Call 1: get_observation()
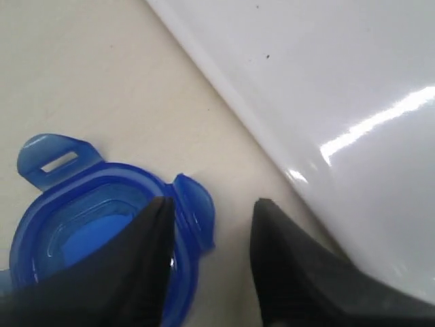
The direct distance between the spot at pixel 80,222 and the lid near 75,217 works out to 3 mm.
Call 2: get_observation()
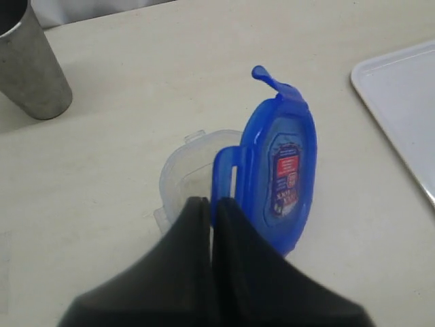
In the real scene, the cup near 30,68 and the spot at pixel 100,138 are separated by 109 mm, point to point.
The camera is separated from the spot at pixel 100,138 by 418 mm.
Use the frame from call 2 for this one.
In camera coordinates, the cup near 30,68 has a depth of 349 mm.
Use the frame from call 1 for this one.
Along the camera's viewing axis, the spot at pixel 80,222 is 151 mm out.
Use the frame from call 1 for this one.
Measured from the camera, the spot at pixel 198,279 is 136 mm away.
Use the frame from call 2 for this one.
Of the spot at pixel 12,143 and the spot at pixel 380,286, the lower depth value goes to the spot at pixel 380,286.
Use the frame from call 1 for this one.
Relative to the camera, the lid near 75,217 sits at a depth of 152 mm.
